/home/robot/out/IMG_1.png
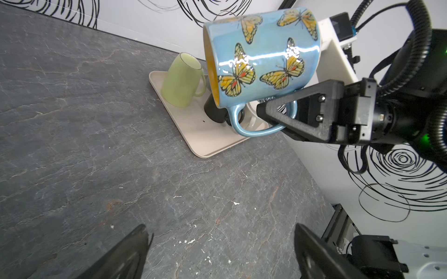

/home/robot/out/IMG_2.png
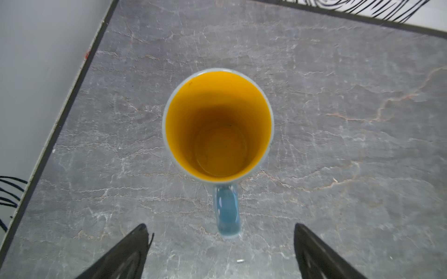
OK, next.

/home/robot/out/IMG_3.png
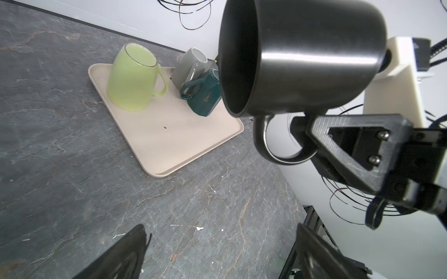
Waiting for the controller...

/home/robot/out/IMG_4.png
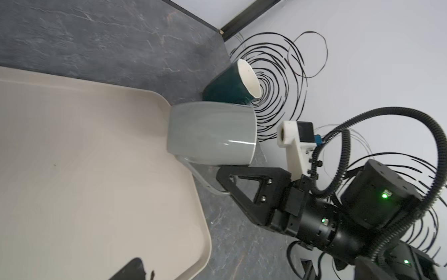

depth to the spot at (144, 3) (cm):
47
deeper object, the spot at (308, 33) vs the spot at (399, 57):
spot at (308, 33)
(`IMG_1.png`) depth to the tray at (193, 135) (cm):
39
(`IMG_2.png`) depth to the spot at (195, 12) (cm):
28
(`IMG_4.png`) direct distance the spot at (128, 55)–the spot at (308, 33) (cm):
49
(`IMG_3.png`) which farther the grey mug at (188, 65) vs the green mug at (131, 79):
grey mug
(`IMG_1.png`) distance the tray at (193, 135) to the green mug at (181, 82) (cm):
12
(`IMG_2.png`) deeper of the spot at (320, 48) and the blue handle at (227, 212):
spot at (320, 48)
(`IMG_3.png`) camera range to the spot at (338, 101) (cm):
12
